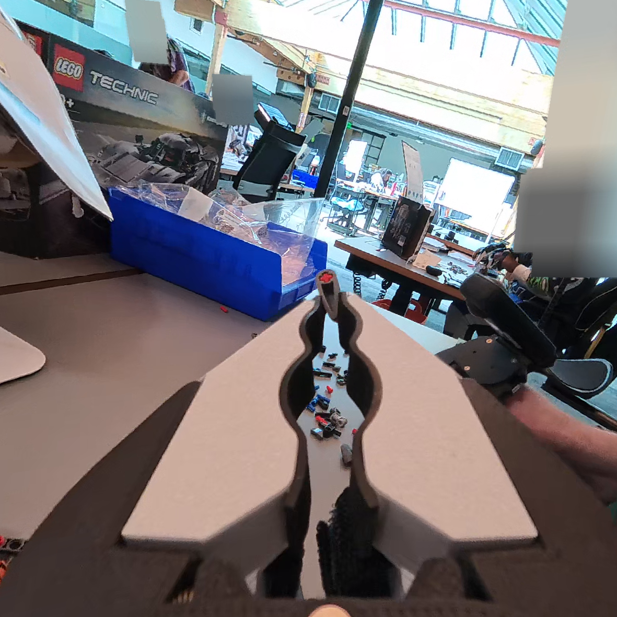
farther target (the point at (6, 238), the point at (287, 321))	point at (6, 238)
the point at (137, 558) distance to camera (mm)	59
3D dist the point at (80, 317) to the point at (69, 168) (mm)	159
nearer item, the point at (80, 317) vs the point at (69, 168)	point at (69, 168)
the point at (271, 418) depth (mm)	83
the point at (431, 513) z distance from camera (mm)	63
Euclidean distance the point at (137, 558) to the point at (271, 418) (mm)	33
